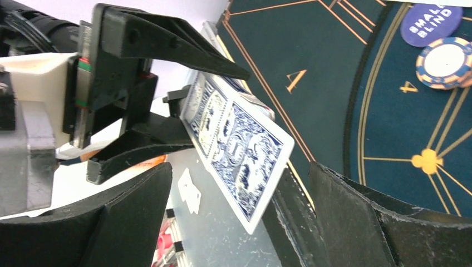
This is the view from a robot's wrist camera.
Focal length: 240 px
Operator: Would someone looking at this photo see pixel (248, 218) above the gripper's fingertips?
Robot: No
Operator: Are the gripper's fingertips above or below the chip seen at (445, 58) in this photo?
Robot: Below
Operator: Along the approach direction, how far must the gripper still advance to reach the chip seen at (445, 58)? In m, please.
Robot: 0.112 m
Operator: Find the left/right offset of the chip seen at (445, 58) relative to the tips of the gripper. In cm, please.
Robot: Right 18.3 cm
